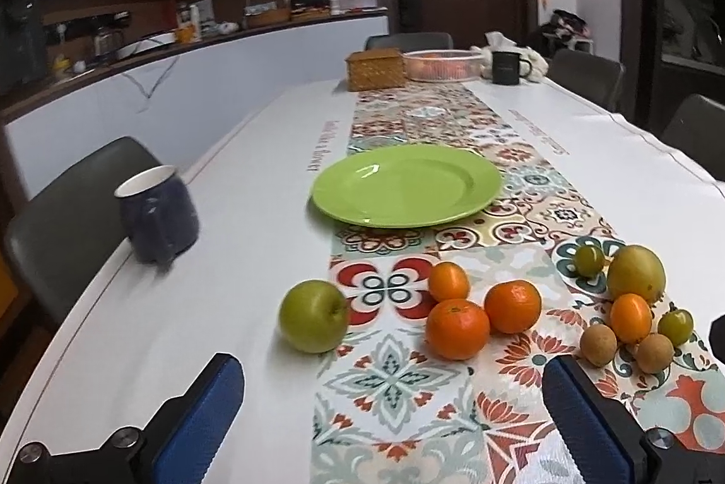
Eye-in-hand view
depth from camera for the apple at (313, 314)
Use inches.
9.5 in

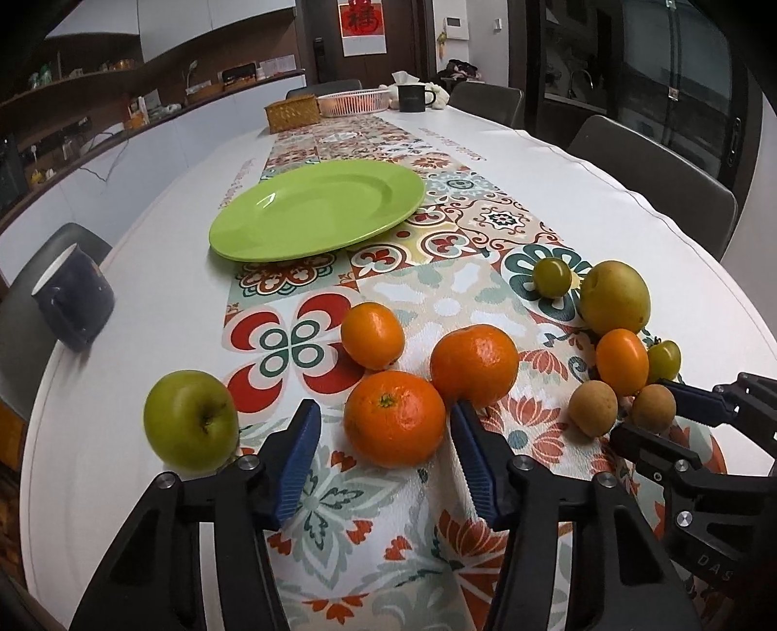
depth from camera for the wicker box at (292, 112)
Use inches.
27.0 in

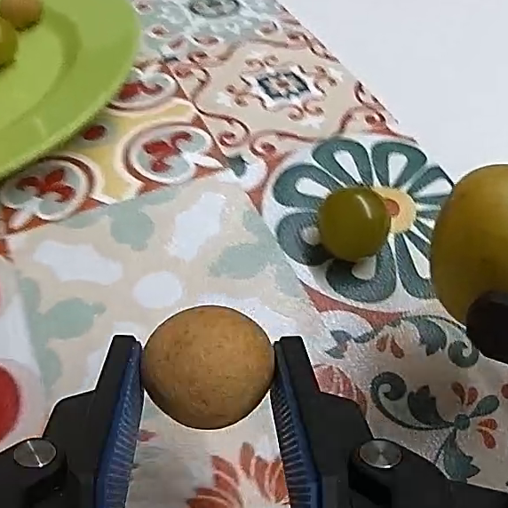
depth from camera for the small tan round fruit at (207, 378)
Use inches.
4.0 in

